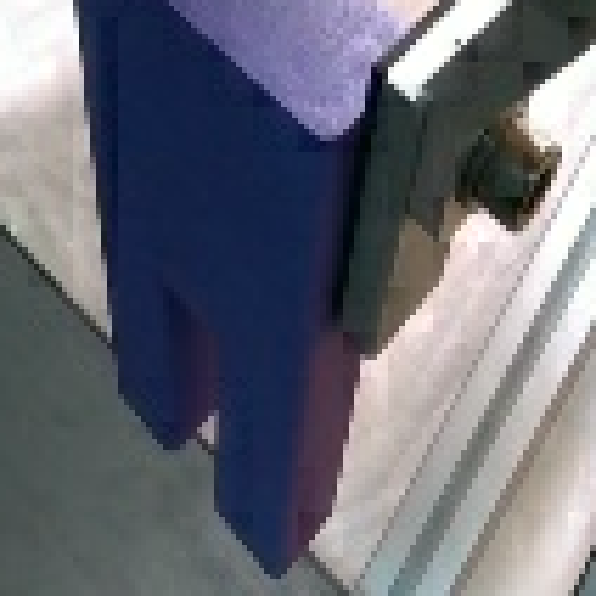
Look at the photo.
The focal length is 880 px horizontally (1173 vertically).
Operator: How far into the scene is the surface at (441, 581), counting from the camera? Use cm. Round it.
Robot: about 43 centimeters
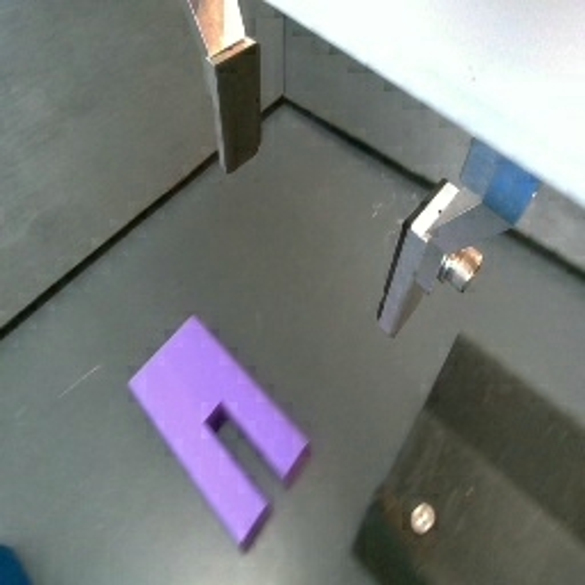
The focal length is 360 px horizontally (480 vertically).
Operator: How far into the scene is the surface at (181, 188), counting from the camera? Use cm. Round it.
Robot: about 33 centimeters
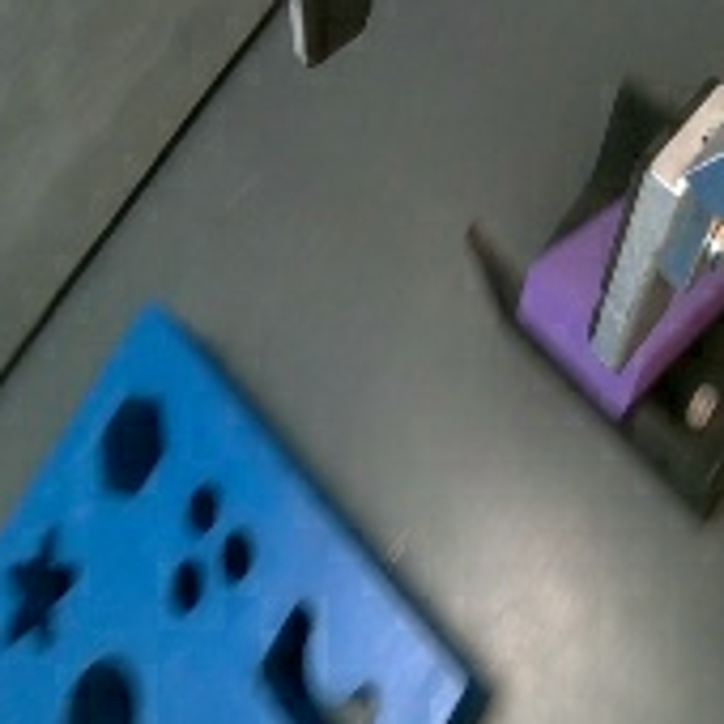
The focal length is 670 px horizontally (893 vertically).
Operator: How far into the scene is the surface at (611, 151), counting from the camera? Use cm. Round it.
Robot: about 32 centimeters
